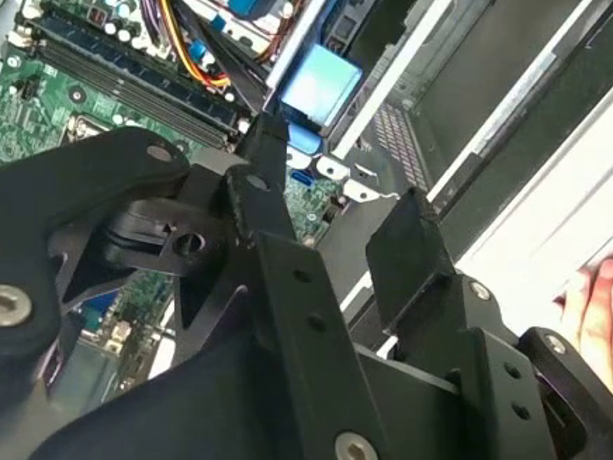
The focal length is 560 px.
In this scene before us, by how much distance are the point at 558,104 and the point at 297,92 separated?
3.82 inches

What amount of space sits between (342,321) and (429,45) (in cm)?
31.2

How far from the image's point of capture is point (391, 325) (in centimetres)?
13.2

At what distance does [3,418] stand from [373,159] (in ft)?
0.681

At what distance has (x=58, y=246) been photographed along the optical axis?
84mm

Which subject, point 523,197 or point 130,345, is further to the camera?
point 130,345

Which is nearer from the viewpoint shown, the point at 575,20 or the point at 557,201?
the point at 575,20

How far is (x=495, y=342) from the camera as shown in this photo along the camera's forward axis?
102 millimetres

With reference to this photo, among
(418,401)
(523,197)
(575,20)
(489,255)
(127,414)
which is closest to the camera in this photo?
(127,414)

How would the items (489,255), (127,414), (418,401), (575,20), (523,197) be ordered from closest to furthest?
(127,414), (418,401), (575,20), (523,197), (489,255)

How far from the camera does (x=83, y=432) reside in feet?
0.202

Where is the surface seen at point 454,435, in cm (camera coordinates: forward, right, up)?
(8.6, 2.3, -3.1)

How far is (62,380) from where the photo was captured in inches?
15.50

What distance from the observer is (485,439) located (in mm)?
80

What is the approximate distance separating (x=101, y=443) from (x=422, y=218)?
101 mm

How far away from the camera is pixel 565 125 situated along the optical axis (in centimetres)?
20.3

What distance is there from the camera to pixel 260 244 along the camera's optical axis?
0.302ft

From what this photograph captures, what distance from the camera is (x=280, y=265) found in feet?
0.293

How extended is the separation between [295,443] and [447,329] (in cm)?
5.6

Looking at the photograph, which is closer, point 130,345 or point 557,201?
point 557,201

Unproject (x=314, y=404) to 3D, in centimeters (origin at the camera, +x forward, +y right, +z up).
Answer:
(6.9, 0.1, -2.1)

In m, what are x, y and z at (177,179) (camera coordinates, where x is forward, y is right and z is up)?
(0.107, -0.025, 0.010)

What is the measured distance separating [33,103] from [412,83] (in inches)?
10.10
